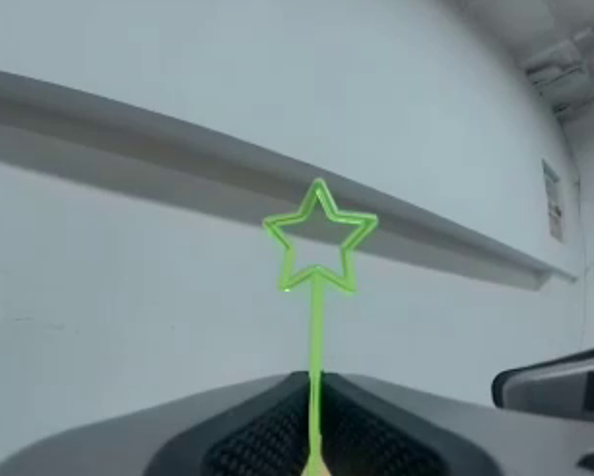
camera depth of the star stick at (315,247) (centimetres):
92.6
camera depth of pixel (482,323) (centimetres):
131.4
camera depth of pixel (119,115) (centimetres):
61.5
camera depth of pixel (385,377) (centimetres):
98.8
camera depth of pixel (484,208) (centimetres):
115.1
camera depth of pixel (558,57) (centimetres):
165.8
